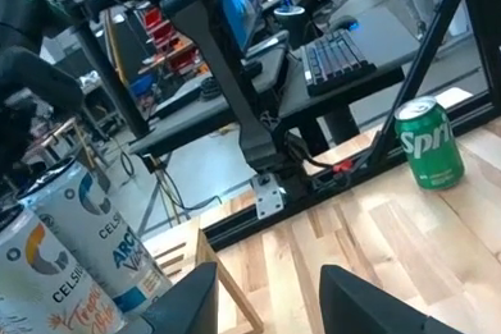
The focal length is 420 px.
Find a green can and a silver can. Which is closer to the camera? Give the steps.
Green can: at (423, 122), depth ≈ 53.9 cm
Silver can: at (13, 260), depth ≈ 25.0 cm
Compare the depths: 25.0 < 53.9
Answer: silver can
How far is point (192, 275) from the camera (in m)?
0.10
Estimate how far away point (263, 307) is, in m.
0.58
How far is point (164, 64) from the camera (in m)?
4.70
